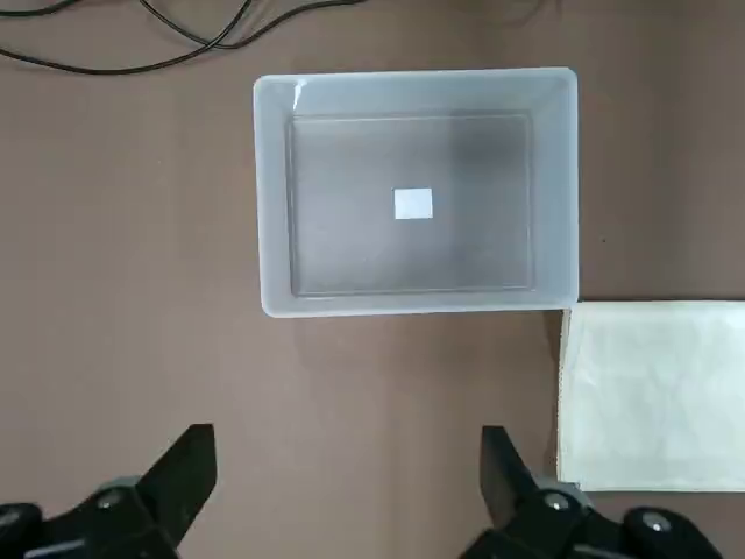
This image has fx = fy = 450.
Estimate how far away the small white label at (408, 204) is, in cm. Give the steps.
Actual span ≈ 4.7 cm
Endpoints: (394, 204), (432, 204)
Span in pixels = 432 - 394 = 38 px
Depth = focal length * actual span / span in pixels = 450 * 4.7 / 38 = 55.7 cm
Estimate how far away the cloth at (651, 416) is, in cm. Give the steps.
Actual span ≈ 23.6 cm
Endpoints: (651, 303), (651, 489)
Span in pixels = 489 - 303 = 186 px
Depth = focal length * actual span / span in pixels = 450 * 23.6 / 186 = 57.1 cm
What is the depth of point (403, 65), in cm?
54.3
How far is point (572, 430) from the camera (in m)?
0.562
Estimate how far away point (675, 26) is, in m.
0.538
